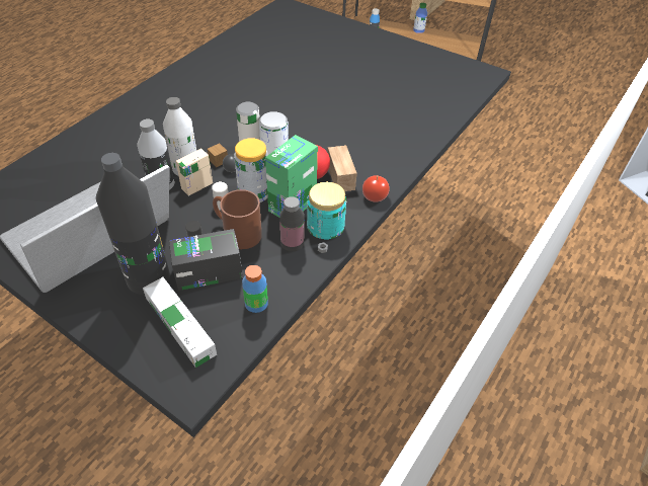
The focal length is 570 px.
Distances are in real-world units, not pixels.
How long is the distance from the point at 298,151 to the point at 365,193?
19.7cm

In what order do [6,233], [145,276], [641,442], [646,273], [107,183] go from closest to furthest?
[107,183] < [145,276] < [6,233] < [641,442] < [646,273]

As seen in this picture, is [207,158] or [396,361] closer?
[207,158]

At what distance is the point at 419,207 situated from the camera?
2.265m

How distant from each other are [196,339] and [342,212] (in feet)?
1.295

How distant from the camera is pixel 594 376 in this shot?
1796 mm

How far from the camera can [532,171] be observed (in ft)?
7.952

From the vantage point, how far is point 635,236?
7.197 ft

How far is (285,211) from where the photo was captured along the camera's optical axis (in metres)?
1.135

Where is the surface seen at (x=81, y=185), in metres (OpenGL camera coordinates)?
(-0.572, 0.135, -1.317)

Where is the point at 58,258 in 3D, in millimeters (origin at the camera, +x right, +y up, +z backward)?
(-500, -29, -1047)

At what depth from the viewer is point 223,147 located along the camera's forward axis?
4.494ft

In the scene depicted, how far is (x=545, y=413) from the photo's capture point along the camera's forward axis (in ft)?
5.600

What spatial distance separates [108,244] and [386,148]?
703 millimetres

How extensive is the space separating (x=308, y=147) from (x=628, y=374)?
1285 millimetres

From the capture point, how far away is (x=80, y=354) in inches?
69.78

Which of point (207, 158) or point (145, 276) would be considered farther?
point (207, 158)

